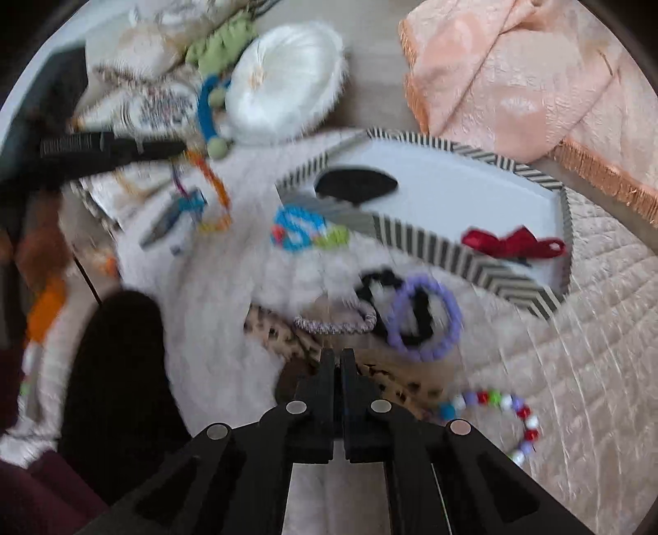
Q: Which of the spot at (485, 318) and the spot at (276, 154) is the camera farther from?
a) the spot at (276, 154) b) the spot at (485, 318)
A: a) the spot at (276, 154)
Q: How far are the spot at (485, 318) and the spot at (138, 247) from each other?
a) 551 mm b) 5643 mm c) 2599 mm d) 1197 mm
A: a) 551 mm
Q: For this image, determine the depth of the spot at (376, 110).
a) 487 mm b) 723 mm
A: a) 487 mm
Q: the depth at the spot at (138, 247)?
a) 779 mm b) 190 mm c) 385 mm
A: c) 385 mm
